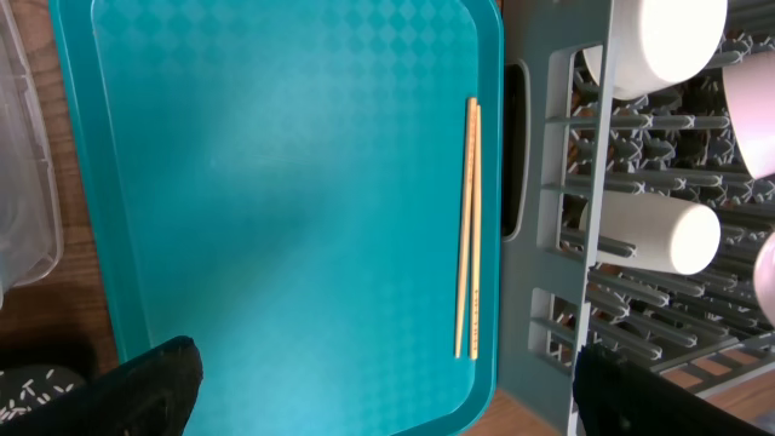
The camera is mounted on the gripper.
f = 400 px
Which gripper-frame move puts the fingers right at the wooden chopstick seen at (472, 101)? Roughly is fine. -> It needs 7 centimetres right, 2 centimetres up and 27 centimetres forward.
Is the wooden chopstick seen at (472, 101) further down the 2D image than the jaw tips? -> No.
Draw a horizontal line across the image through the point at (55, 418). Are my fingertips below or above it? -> The fingertips appear above the point at (55, 418) in the image.
